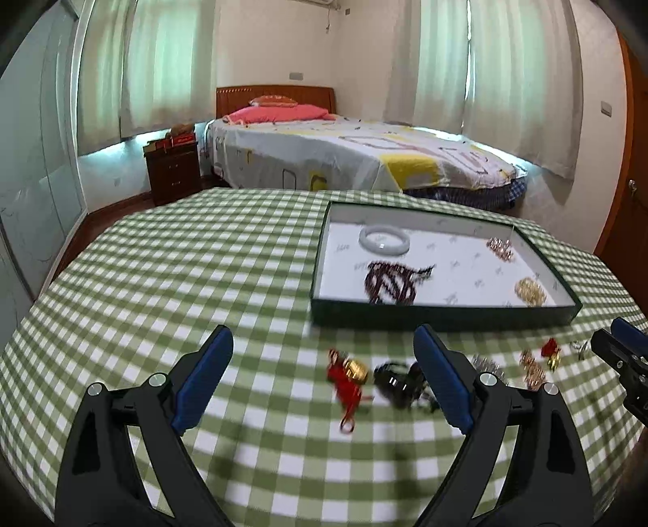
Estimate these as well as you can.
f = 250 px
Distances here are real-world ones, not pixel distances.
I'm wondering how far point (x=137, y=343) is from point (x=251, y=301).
Best guess: 0.123 m.

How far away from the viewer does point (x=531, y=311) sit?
Somewhere near 0.180 m.

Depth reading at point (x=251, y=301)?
Close to 0.232 m.

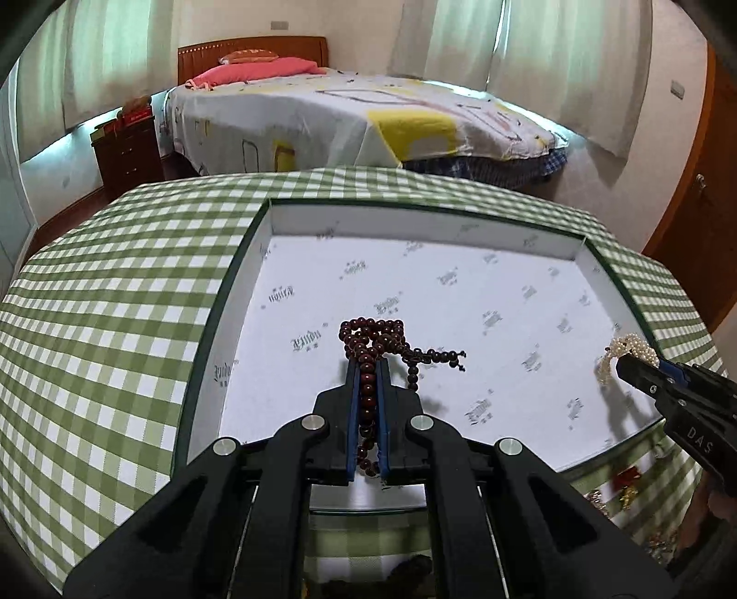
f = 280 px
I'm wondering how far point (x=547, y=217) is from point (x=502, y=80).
Best guess: 1.422 m.

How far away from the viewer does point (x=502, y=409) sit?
Somewhere near 0.144 m.

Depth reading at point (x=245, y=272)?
Close to 0.173 m.

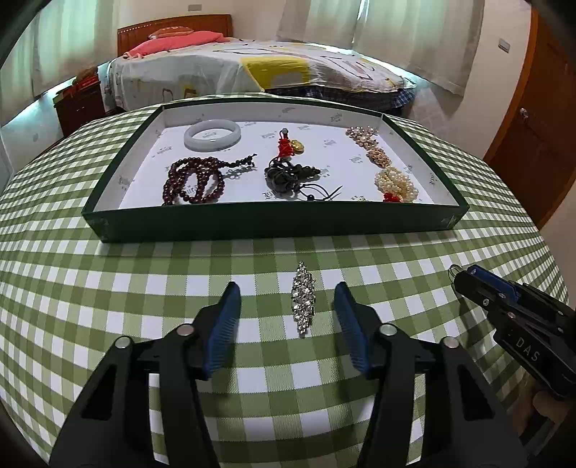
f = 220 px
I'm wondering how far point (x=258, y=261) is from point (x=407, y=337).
Best guess: 0.100 m.

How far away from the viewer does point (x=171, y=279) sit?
Somewhere near 0.125 m.

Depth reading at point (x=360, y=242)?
Close to 0.164 m.

